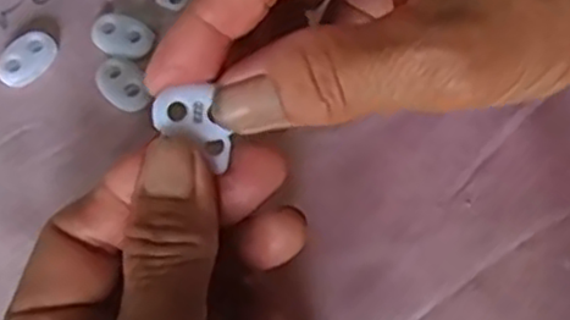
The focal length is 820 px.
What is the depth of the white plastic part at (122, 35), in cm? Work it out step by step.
Endpoints: (91, 35), (155, 35)
Real span ≈ 2.3 cm
Span in the image = 155 - 91 = 64 px
Distance = focal length × real span / span in the image = 820 × 2.3 / 64 = 29.5 cm
